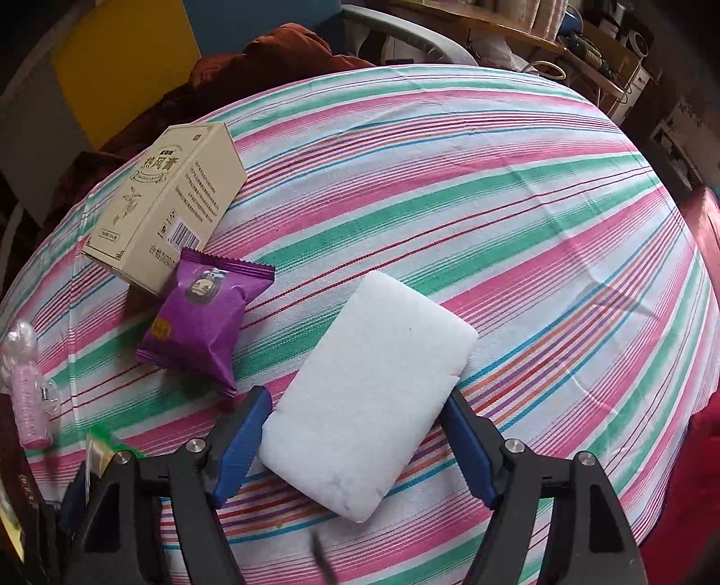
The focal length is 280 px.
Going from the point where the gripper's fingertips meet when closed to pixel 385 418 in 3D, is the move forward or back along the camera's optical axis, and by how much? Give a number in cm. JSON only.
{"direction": "back", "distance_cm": 2.9}

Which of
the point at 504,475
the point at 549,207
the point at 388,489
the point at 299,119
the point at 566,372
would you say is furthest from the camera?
the point at 299,119

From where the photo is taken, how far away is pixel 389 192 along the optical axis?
0.499 feet

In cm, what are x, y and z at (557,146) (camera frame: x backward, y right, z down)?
(-17.4, 19.6, -16.2)

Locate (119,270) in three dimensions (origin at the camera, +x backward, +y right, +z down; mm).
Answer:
(-90, -105, -20)

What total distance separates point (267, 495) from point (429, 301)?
11.6 cm

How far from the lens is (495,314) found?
0.424 feet

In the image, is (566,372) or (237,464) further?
(566,372)

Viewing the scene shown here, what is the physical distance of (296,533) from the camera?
0.098m

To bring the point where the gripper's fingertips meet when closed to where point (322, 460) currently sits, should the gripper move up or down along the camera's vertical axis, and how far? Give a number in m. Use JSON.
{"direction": "down", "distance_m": 0.020}

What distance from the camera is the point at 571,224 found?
0.146 metres

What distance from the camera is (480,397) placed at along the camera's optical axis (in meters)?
0.117

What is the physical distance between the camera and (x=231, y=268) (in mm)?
124

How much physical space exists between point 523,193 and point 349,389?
0.173 meters

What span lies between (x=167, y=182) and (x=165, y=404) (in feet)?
0.375

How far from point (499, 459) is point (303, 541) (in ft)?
0.323

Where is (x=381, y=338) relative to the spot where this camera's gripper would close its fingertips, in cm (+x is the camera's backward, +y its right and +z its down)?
(1.8, 1.0, -2.7)

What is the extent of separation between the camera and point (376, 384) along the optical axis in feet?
0.344

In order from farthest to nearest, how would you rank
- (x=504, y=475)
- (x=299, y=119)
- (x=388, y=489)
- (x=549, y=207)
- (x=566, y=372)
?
(x=299, y=119) > (x=549, y=207) > (x=566, y=372) > (x=388, y=489) > (x=504, y=475)

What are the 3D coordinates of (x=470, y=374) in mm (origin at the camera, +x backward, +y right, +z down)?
(-121, 56, 29)

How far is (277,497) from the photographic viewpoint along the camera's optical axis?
0.104 metres

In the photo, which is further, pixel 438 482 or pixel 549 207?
pixel 549 207

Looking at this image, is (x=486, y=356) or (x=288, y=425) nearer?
(x=288, y=425)

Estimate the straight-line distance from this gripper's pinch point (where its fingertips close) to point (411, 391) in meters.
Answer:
0.034

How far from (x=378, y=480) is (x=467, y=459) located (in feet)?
0.117

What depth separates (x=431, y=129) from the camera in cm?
17.2

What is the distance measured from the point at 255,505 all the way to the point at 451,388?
0.106 meters
